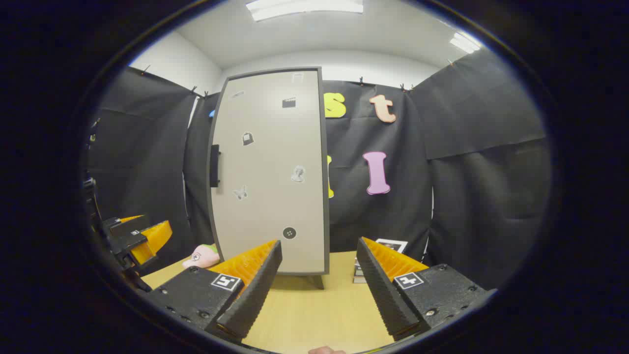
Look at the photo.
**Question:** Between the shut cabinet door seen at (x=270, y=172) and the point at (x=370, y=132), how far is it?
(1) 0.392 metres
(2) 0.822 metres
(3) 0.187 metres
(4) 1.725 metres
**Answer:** 2

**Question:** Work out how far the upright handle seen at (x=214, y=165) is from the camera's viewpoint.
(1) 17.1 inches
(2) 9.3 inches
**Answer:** 1

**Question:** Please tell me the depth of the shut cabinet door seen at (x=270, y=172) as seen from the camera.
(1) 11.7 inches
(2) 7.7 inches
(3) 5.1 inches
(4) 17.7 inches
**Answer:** 4

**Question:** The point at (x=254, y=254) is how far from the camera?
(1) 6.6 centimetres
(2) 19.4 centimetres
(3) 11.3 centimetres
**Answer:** 3

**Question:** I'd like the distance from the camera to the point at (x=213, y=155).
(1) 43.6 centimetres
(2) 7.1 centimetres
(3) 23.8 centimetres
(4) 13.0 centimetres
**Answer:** 1

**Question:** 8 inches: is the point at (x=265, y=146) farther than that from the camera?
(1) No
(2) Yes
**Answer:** 2

